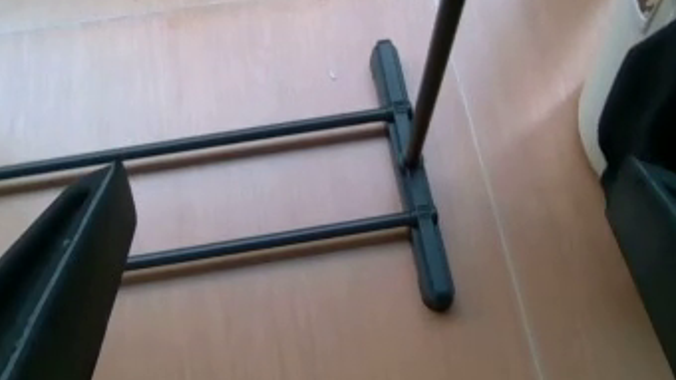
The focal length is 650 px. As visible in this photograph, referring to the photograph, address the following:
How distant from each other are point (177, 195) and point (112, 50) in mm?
221

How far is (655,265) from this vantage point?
0.194 meters

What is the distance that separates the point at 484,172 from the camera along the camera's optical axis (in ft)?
2.606

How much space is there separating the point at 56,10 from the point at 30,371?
0.825 meters

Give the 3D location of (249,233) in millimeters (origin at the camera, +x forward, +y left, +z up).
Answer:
(760, 105, -52)

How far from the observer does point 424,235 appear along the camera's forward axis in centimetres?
74.6

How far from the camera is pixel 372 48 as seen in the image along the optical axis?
844mm

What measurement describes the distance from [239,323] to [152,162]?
0.227 meters

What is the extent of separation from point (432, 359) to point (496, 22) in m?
0.458

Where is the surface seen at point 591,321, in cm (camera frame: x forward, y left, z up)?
(72.5, -28.3, -14.8)

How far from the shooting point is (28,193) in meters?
0.773

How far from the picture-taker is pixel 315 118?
2.605ft

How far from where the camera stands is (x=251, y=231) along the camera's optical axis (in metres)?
0.761

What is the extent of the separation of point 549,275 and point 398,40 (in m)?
0.351

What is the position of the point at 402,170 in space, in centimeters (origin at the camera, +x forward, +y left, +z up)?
(77.5, -7.5, 2.3)

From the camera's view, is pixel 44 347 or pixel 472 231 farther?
pixel 472 231

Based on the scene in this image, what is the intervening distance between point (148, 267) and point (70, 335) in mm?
593

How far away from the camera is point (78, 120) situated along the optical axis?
31.47 inches

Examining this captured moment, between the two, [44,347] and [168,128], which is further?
[168,128]

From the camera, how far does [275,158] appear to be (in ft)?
2.606

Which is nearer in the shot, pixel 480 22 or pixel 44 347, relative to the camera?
pixel 44 347
